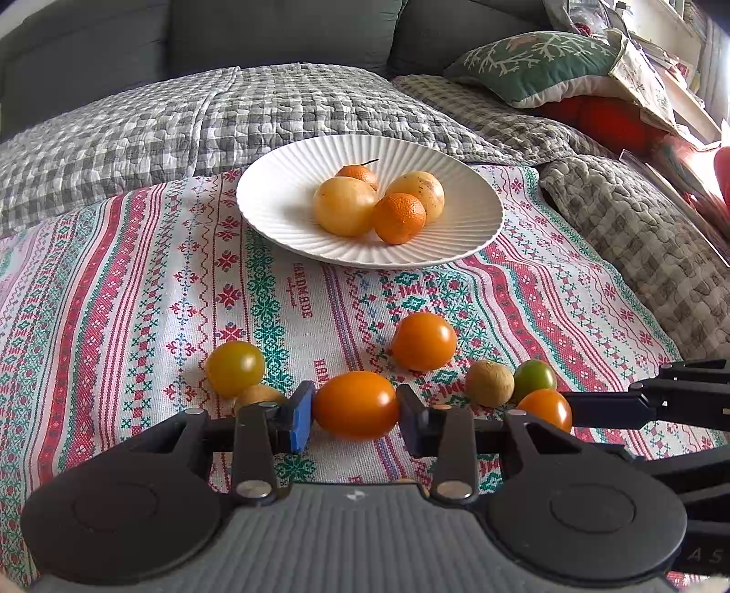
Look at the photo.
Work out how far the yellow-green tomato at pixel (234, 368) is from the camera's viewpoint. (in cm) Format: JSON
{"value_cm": 16.0}
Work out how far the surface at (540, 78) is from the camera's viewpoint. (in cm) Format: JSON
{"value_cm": 38.0}
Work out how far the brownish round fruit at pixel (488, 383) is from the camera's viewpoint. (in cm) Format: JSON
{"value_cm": 16.7}
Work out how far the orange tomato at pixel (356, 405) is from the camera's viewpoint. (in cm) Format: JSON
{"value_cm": 13.5}
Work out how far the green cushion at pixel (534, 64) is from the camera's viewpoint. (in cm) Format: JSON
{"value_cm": 38.0}
